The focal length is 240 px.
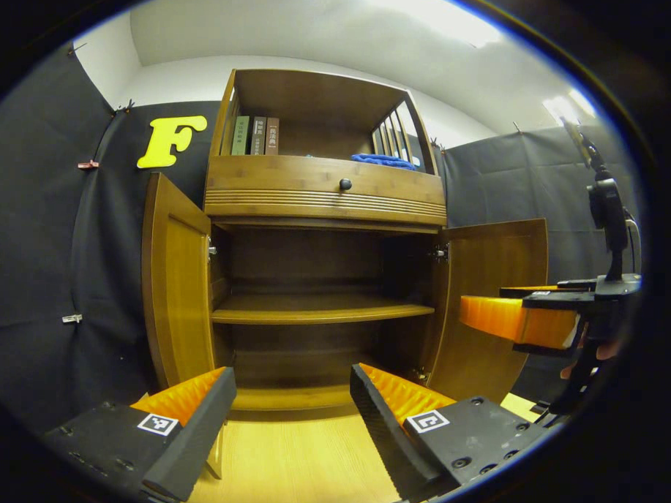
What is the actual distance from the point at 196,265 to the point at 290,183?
25.6 cm

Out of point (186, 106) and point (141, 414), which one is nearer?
point (141, 414)

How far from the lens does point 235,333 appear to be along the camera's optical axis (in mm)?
754

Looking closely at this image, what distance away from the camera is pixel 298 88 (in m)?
0.607

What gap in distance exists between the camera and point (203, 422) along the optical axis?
65mm

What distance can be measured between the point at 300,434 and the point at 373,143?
122.4 centimetres

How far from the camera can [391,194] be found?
0.504 metres

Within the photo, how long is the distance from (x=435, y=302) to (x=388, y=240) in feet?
1.164

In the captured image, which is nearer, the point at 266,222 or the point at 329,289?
the point at 266,222

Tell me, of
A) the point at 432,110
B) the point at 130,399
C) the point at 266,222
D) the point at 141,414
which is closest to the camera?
the point at 141,414

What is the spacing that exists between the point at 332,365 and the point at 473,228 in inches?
27.14

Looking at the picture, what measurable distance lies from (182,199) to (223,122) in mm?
395

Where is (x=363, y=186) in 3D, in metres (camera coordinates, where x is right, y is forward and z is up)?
(0.064, 0.488, 0.157)

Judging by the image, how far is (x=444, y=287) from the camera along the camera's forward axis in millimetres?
533

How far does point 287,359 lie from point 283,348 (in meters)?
0.052

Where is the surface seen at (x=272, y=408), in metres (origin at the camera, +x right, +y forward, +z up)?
(-0.141, 0.475, -0.474)

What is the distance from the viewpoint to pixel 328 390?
1.940ft

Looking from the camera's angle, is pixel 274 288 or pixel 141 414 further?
pixel 274 288

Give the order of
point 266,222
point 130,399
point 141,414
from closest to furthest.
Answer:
point 141,414, point 266,222, point 130,399

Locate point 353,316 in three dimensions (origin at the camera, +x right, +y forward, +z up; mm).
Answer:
(43, 502, -161)

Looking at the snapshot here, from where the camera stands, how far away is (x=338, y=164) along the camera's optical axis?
1.575 feet

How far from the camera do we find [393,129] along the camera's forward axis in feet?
2.487

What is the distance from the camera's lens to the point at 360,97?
2.209ft
